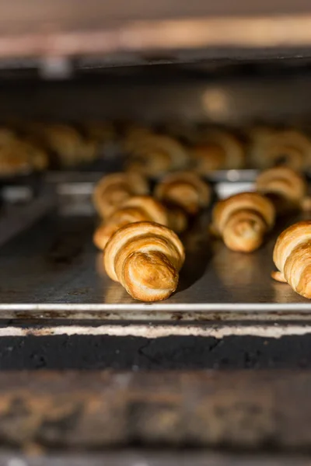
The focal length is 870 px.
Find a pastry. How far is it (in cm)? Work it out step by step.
Position in the image: (138, 214)
Edges: (96, 228), (182, 212)
Span in the image = √((182 − 96)² + (228 − 212)²) = 87 px
Actual span ≈ 9.6 cm
Distance = focal length × actual span ÷ span in the image = 870 × 9.6 ÷ 87 = 96.0 cm
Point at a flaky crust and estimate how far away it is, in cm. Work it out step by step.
Position in the image: (145, 260)
Edges: (116, 231), (174, 290)
Span in the image = √((174 − 116)² + (290 − 231)²) = 83 px
Actual span ≈ 7.9 cm
Distance = focal length × actual span ÷ span in the image = 870 × 7.9 ÷ 83 = 82.8 cm
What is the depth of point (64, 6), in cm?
77.1
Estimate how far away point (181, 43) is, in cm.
76.3
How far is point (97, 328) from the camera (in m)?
0.778
